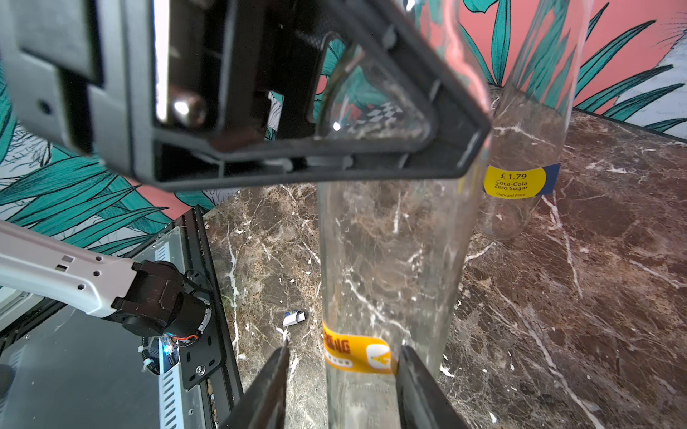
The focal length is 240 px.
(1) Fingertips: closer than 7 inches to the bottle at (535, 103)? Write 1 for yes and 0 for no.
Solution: 0
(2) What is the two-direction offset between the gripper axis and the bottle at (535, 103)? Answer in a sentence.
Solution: The in-plane displacement from the gripper axis to the bottle at (535, 103) amounts to 16.8 centimetres right and 8.0 centimetres up.
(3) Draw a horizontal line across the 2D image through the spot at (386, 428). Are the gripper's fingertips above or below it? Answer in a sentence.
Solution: The gripper's fingertips appear above the spot at (386, 428) in the 2D image.
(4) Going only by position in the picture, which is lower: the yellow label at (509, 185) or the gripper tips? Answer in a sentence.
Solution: The gripper tips are lower in the picture.
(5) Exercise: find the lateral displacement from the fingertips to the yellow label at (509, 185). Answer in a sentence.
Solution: Lining my fingers up with the yellow label at (509, 185) takes a sideways move of 18.3 centimetres right.
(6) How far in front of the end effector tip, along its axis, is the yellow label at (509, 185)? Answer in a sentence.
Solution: The forward distance from the fingertips along the gripper's axis to the yellow label at (509, 185) is 19.1 centimetres.
